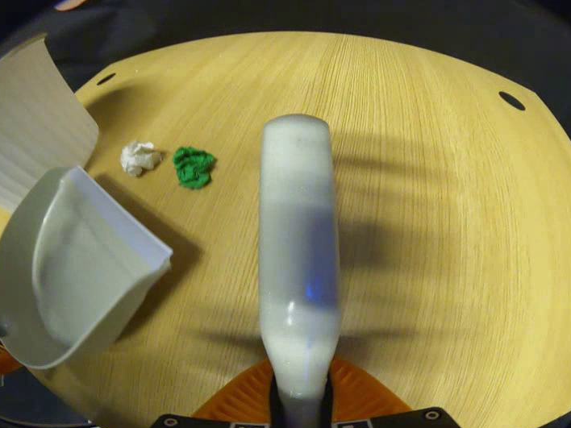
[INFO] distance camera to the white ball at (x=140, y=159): 21.7 cm
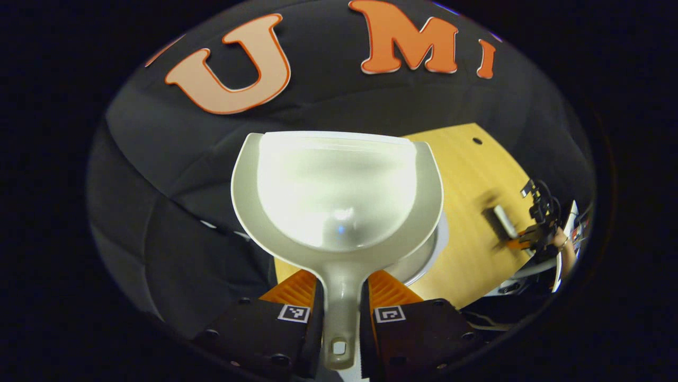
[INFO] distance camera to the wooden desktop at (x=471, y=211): 36.5 cm
